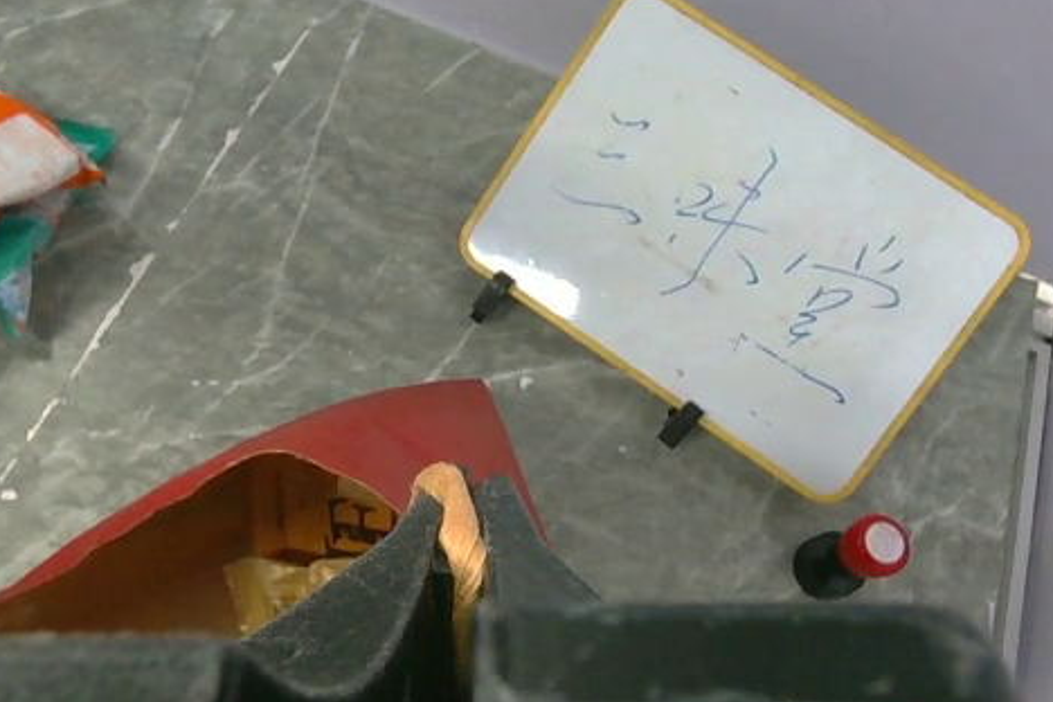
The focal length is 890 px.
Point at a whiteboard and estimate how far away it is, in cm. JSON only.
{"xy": [766, 257], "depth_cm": 55.2}
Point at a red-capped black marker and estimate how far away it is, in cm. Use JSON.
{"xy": [835, 561], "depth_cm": 52.9}
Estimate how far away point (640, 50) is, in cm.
55.4
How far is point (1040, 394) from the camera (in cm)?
66.2
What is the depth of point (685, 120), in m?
0.553
